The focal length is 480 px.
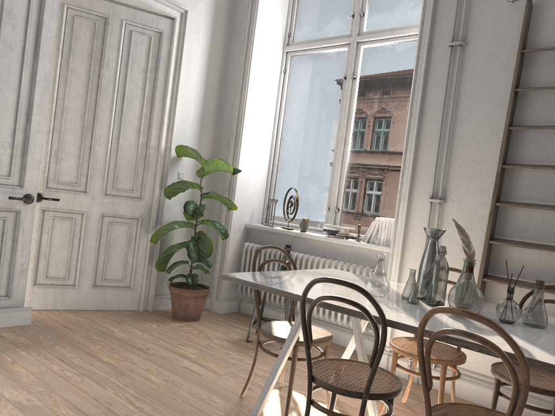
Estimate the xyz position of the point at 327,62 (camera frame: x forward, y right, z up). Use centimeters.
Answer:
(491, 51, 153)

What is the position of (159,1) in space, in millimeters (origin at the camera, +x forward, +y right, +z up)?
(4398, -1079, 1930)

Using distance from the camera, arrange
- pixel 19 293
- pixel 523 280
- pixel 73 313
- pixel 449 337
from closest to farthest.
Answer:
pixel 449 337 → pixel 523 280 → pixel 19 293 → pixel 73 313

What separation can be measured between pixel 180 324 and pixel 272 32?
3118mm

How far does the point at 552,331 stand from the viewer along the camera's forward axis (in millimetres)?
2119

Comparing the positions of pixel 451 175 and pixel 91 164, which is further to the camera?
pixel 91 164

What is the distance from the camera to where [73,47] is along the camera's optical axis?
4218mm

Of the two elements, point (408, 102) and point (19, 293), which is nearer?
point (19, 293)

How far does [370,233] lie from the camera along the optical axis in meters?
4.21

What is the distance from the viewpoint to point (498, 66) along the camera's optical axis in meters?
3.36

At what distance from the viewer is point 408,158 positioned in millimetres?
3733

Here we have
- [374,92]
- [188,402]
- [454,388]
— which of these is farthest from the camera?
[374,92]

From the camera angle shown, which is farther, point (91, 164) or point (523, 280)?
point (91, 164)

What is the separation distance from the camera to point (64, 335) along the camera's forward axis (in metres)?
3.64

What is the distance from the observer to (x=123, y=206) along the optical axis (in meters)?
4.49

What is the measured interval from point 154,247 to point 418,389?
267cm

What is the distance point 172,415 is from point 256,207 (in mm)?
2876

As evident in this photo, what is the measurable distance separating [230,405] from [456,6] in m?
3.16

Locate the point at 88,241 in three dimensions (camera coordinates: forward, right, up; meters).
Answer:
(4.37, -1.72, -0.27)

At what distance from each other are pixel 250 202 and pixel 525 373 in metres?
3.80

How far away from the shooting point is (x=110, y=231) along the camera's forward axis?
4.47m

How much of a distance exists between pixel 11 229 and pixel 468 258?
10.7 ft

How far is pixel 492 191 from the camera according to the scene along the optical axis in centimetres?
333
